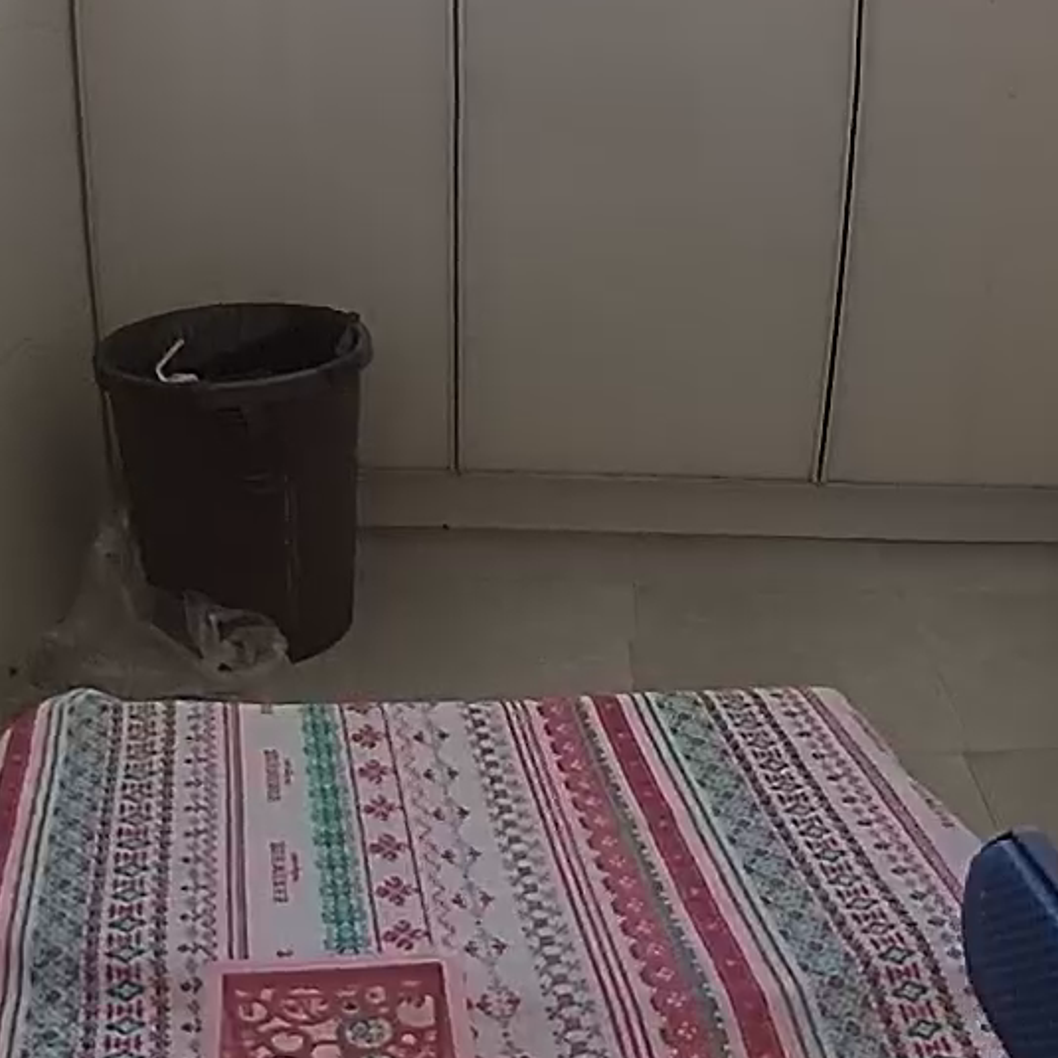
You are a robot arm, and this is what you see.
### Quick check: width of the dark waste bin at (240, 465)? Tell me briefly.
Maybe 22.2 centimetres.

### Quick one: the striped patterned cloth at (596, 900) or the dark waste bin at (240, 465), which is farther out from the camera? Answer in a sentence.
The dark waste bin is the more distant one.

